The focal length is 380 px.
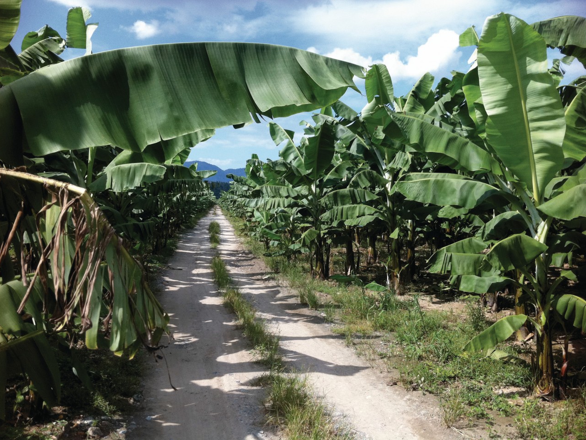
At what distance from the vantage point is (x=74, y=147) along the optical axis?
8.92ft

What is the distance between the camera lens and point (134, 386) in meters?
5.05

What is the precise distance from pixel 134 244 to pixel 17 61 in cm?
667

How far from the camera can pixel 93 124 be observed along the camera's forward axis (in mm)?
2823

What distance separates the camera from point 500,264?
3.97 m

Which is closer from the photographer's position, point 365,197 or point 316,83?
point 316,83

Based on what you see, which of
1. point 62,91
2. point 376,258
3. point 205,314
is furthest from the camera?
point 376,258

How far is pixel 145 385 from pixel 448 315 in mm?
5708

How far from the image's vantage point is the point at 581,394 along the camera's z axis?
443 centimetres

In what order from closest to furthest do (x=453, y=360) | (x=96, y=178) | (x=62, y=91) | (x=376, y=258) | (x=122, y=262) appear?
(x=122, y=262) < (x=62, y=91) < (x=453, y=360) < (x=96, y=178) < (x=376, y=258)

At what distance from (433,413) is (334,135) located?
5.98 m

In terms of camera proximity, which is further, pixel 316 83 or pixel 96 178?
pixel 96 178

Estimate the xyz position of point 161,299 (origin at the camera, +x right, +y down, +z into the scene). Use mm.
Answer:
(-3267, 1971, 9545)

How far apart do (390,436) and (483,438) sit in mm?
936

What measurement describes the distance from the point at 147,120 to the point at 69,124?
53cm

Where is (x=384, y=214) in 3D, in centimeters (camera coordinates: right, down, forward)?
(218, -13, 917)

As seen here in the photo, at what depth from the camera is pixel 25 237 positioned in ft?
17.0

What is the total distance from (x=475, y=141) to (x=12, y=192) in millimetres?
5788

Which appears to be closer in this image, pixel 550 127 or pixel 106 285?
pixel 106 285

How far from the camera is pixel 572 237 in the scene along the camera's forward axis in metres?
4.53

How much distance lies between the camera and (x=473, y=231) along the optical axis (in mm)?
9518

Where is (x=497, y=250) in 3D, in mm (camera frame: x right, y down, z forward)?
(2102, 310, 3954)

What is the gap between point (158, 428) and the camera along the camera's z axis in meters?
4.26
